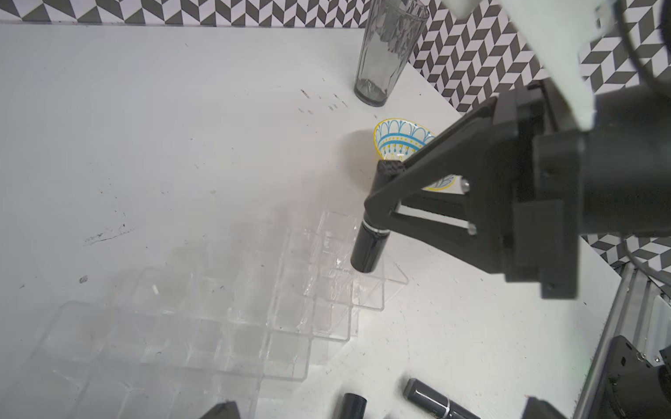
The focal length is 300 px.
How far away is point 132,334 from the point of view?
0.238 m

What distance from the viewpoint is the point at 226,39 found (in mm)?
527

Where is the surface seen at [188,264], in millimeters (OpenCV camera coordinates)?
(-132, 50, 283)

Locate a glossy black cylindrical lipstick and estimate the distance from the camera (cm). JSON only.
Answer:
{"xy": [371, 245], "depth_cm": 19.6}

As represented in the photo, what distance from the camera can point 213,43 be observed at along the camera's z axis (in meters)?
0.508

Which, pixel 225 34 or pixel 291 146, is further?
pixel 225 34

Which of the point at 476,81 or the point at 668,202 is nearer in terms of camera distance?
the point at 668,202

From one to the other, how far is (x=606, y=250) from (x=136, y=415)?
2.362 ft

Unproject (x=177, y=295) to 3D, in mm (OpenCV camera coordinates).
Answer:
(-133, 71, 264)

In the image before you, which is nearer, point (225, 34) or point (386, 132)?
point (386, 132)

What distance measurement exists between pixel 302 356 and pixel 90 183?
0.816ft

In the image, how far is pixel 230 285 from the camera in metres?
0.281

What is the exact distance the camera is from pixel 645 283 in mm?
463

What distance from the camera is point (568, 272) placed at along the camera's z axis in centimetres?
10.5

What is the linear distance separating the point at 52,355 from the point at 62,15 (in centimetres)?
39.9

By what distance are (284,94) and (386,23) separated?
176 millimetres

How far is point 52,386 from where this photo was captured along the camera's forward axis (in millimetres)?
210

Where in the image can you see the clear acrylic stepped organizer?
(296, 369)

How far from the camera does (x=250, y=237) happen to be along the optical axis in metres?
0.317
